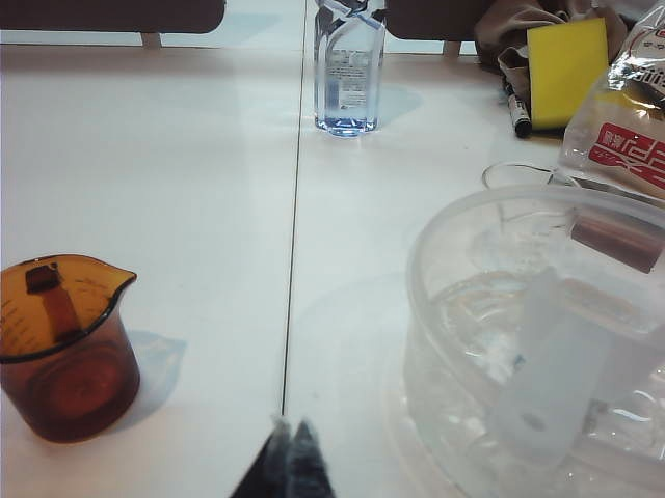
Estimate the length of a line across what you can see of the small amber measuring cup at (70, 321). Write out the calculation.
Actual size ≈ 8.1 cm
Endpoints: (70, 254), (70, 442)
Apparent size = 442 - 254 = 188 px
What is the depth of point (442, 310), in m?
0.249
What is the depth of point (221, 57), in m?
0.612
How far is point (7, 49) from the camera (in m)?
0.612
